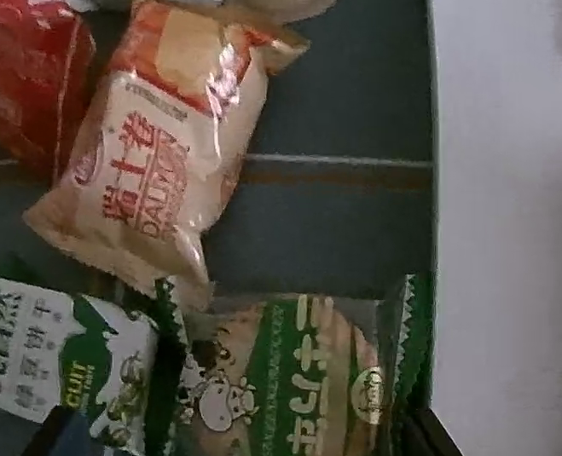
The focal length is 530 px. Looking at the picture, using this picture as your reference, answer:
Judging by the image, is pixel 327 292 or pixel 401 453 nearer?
pixel 401 453

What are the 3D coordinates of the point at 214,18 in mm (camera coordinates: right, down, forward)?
(-20, -67, 155)

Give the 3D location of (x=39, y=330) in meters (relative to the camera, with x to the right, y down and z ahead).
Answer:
(-0.070, 0.029, 0.139)

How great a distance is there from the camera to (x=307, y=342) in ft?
0.378

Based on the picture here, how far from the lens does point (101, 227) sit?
148 millimetres

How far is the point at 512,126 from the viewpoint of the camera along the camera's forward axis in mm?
167

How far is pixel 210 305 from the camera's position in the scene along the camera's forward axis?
0.157 metres

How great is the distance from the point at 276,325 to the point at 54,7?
0.132 meters

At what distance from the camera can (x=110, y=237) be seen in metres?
0.150

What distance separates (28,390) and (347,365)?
94 mm

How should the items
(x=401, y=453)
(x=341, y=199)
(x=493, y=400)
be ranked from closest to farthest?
(x=401, y=453)
(x=493, y=400)
(x=341, y=199)

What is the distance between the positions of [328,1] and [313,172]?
0.074 m

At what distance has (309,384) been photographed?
0.113 m

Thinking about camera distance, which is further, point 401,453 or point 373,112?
point 373,112

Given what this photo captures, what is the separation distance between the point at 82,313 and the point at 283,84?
4.13 inches

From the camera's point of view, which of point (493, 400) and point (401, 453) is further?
point (493, 400)

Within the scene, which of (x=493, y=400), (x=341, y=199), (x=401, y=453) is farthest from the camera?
(x=341, y=199)

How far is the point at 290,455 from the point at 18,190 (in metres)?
0.144

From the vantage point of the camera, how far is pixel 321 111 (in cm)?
17.9

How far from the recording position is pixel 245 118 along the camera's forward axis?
6.42 inches

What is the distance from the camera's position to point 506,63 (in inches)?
6.87

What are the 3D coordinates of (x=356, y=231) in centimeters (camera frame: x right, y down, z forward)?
(2.4, 0.1, 16.5)
